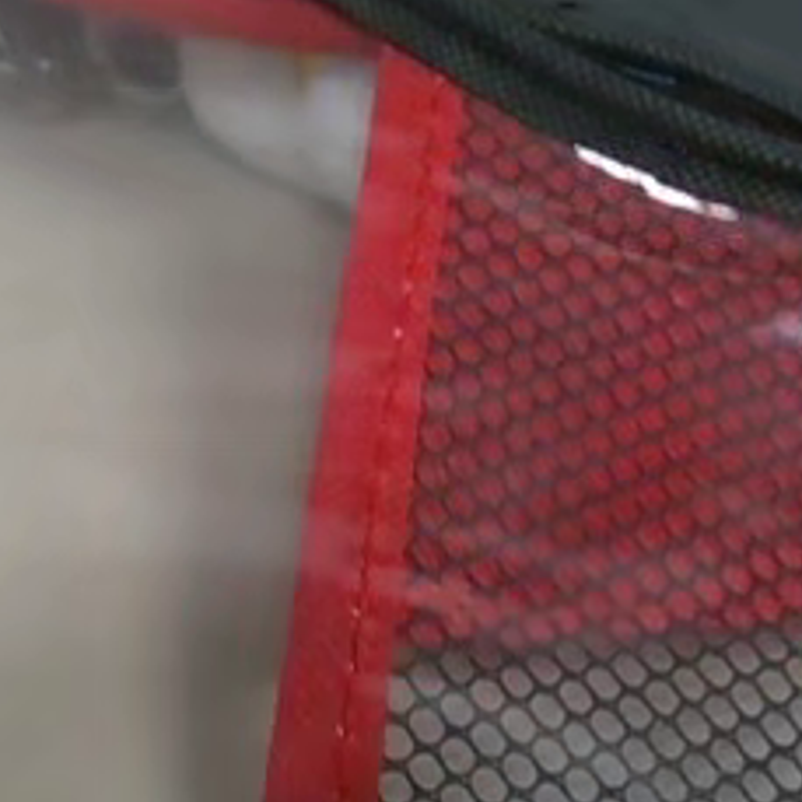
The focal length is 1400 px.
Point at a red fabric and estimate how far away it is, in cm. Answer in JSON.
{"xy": [320, 775], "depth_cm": 14.3}
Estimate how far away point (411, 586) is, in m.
0.153
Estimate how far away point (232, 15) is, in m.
0.179
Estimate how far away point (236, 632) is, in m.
0.166
